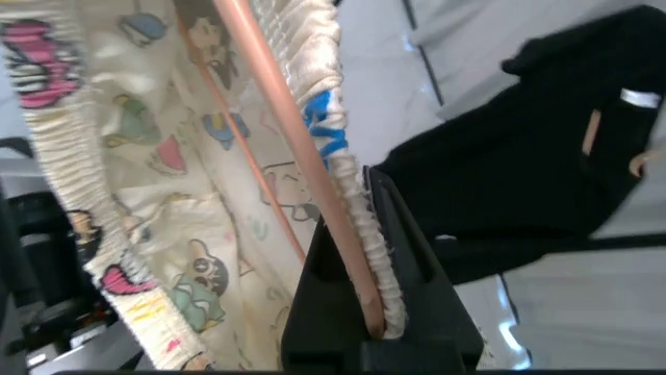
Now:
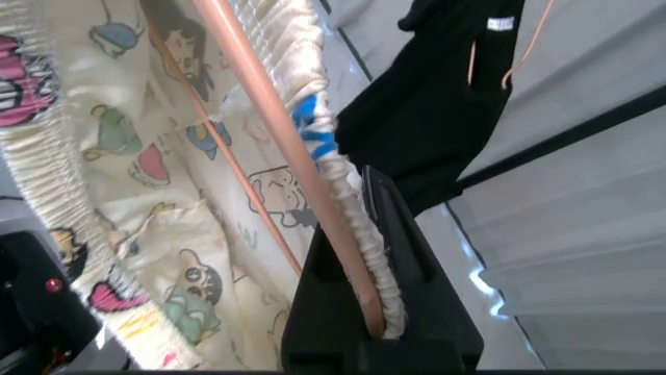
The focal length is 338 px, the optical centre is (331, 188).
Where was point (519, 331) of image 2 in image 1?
out of view
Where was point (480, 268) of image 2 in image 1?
[512, 321]
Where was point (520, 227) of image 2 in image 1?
[568, 292]
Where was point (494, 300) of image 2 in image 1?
[521, 358]
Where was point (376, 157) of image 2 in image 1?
[453, 201]
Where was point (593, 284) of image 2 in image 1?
out of view
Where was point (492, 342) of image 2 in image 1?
out of view
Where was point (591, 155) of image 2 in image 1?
out of view
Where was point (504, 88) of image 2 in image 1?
[633, 173]
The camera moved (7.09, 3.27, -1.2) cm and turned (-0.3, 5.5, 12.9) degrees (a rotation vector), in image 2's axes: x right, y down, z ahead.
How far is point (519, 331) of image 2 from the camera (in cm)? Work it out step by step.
Match in image 1: out of view, so can't triangulate
Depth ≈ 156.0 cm
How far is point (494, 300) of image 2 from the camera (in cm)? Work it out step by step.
Match in image 1: (521, 358)
Lens distortion: small
With the camera's turn undone = (521, 358) rotated by (0.3, -5.5, -12.9) degrees = (511, 306)
Parallax in x = 511 - 494 = 17 px
Pixels from centre = 511 - 331 = 180 px
Depth = (focal length · move right - pixels from centre · move ahead) / parallax = (338 · 7.09 - 180 · (-1.2)) / 17 = (2396.42 - (-216)) / 17 = 2612.42 / 17 = 153.7 cm
